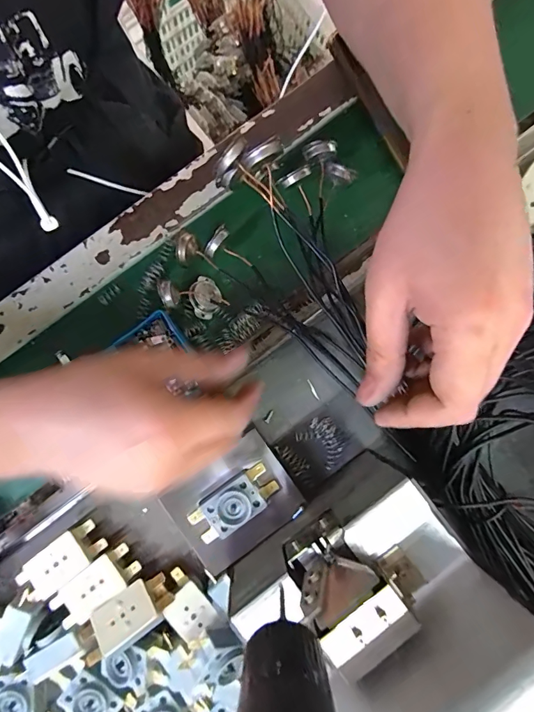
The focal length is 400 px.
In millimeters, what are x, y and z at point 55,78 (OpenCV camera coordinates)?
(-121, -159, 230)

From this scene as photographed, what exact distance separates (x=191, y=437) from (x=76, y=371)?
0.223ft

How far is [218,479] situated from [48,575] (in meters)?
0.13

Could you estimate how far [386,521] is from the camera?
223 mm

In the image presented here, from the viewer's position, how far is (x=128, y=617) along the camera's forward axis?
0.26m

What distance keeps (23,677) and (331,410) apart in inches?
10.69

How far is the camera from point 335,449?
29.5 cm

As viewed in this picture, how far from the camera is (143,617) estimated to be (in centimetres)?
25.7

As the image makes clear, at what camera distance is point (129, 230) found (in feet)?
1.09

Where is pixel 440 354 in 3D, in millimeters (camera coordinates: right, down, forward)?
(74, -1, 173)

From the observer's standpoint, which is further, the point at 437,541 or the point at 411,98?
the point at 437,541

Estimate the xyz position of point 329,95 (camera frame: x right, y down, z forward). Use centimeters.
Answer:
(5.3, -22.1, 34.2)

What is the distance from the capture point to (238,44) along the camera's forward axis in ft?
2.65

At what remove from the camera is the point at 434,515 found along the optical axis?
0.22 meters

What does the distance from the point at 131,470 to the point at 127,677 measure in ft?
0.52

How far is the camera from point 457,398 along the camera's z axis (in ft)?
0.56

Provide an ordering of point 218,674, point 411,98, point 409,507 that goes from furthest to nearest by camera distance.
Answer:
point 218,674, point 409,507, point 411,98

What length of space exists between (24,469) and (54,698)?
0.20 m

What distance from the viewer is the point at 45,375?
0.21 metres

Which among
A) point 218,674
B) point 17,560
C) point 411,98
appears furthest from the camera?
point 17,560

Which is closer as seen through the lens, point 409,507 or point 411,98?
point 411,98

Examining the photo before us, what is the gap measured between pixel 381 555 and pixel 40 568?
219 mm

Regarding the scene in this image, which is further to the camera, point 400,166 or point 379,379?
point 400,166
